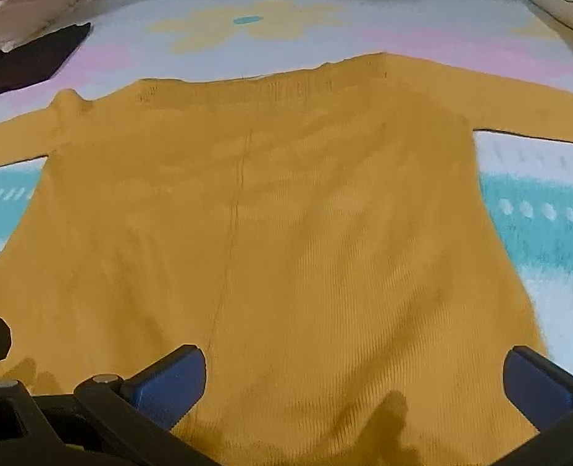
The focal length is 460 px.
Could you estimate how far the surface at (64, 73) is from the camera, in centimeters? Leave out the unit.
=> 61.8
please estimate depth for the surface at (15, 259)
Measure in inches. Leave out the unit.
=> 12.1
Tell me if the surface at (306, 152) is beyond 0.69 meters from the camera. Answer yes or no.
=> No
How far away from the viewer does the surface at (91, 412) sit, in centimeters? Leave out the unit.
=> 7.7
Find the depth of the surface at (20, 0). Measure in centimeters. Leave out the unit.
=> 85.5
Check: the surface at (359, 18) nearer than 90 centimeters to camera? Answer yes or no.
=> Yes
